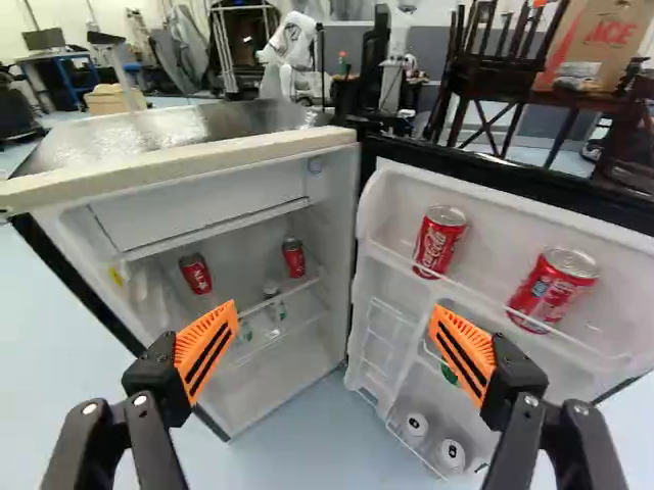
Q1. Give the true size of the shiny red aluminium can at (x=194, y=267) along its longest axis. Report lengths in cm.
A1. About 10.8 cm

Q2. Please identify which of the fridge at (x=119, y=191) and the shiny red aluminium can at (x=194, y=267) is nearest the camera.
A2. The fridge

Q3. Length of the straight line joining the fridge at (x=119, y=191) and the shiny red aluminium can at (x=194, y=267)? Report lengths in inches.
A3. About 14.0 in

